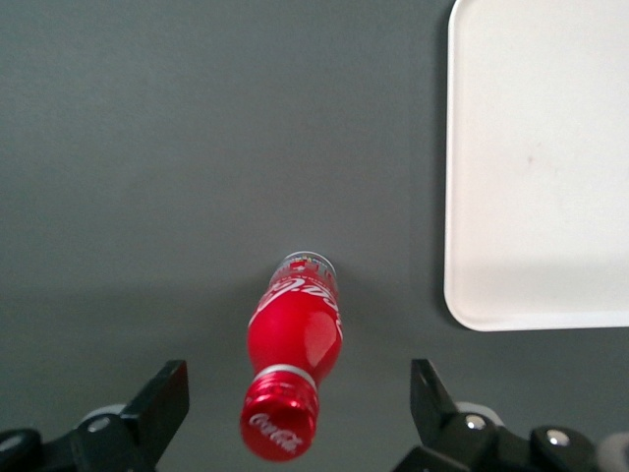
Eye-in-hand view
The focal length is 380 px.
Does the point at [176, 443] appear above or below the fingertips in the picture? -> Below
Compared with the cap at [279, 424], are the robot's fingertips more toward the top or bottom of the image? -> Top
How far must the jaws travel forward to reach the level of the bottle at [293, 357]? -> 0.7 cm
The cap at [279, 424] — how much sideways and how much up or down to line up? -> Left by 0.4 cm / down by 0.9 cm
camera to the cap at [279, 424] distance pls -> 13.1 cm
